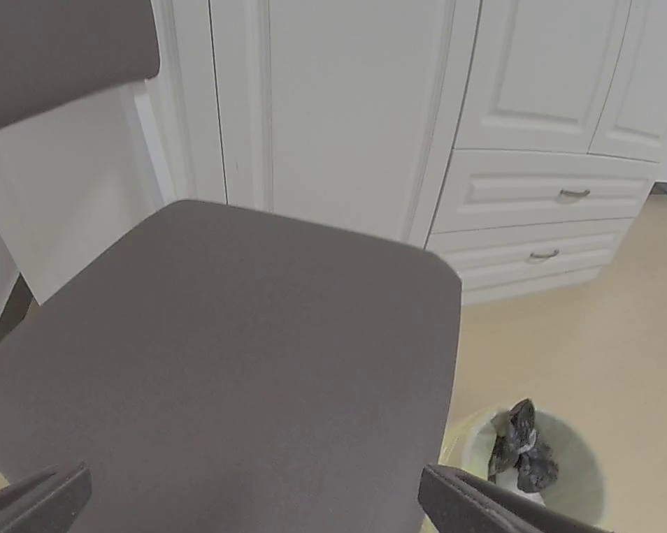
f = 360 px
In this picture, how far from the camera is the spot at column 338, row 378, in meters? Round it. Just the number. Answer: 0.26
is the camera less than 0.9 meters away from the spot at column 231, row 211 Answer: yes
